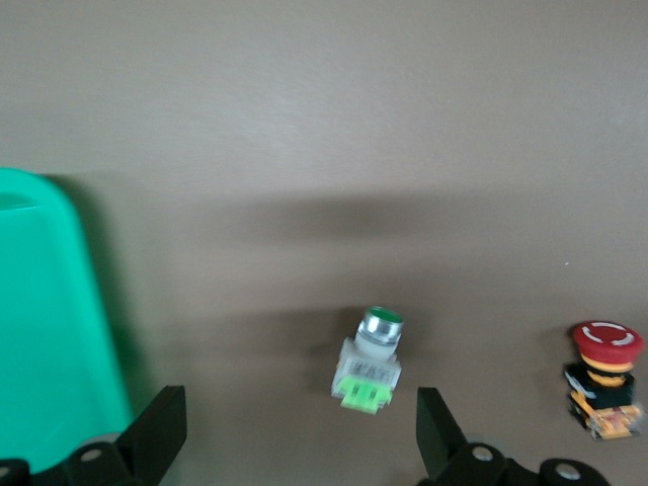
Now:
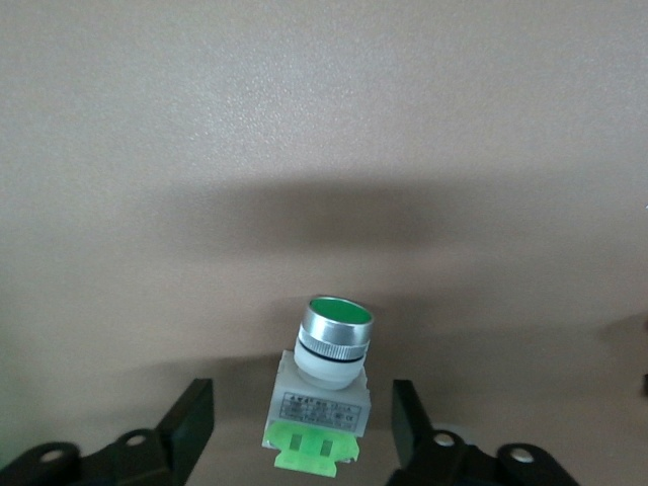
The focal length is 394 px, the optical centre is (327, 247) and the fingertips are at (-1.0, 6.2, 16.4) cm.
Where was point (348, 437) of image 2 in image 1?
[386, 390]
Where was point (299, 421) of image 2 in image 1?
[358, 378]
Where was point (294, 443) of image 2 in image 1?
[354, 391]
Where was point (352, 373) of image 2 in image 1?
[390, 352]
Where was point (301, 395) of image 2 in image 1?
[361, 363]
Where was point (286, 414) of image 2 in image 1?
[351, 374]
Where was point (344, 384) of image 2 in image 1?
[385, 358]
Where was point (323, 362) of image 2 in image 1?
[373, 345]
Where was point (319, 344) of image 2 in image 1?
[371, 335]
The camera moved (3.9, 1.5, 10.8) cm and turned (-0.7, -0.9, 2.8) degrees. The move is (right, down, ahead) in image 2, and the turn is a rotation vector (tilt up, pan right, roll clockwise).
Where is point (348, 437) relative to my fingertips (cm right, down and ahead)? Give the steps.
Same point in image 1: (386, 390)
Lens distortion: small
Corrected for the turn = (386, 390) rotated by (0.7, 0.9, -2.8) degrees = (399, 382)
Parallax in y = 382 − 437 = -55 px
Pixels from centre = 382 − 247 = 135 px
Depth = (focal length × move down − pixels from centre × move ahead) / parallax = (394 × 1.5 − 135 × 10.8) / (-55) = (591 − 1458) / (-55) = -867 / (-55) = 15.8 cm
Right of the camera = (x − centre x) × depth / focal length = (348 − 327) × 15.8 / 394 = 0.8 cm
Down from the camera = (y − centre y) × depth / focal length = (437 − 247) × 15.8 / 394 = 7.6 cm
From the fingertips = (right, down, depth) − fingertips = (0.8, 7.6, 15.8) − (-1.0, 6.2, 16.4) = (1.8, 1.4, -0.6) cm
Between the fingers? maybe
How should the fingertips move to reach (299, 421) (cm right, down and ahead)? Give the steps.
Same point in image 1: (358, 378)
Lens distortion: small
Corrected for the turn = (358, 378) rotated by (0.7, 0.9, -2.8) degrees = (370, 371)
Parallax in x = 370 − 299 = 71 px
Pixels from centre = 370 − 327 = 43 px
Depth = (focal length × move right − pixels from centre × move ahead) / parallax = (394 × 3.9 − 43 × 10.8) / 71 = (1536.6 − 464.4) / 71 = 1072.2 / 71 = 15.1 cm
Right of the camera = (x − centre x) × depth / focal length = (299 − 327) × 15.1 / 394 = -1.1 cm
Down from the camera = (y − centre y) × depth / focal length = (421 − 247) × 15.1 / 394 = 6.7 cm
From the fingertips = (right, down, depth) − fingertips = (-1.1, 6.7, 15.1) − (-1.0, 6.2, 16.4) = (-0.1, 0.5, -1.3) cm
Between the fingers? yes
